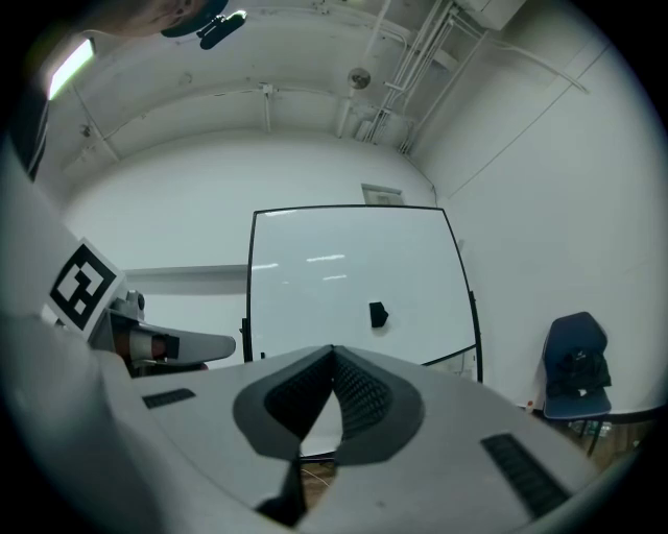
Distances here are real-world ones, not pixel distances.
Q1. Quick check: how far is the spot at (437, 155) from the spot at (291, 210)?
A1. 72.5in

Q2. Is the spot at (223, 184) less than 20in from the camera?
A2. no

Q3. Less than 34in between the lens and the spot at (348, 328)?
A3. yes

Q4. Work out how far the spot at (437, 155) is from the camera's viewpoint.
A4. 56.1in

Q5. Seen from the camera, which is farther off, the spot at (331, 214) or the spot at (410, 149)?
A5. the spot at (410, 149)

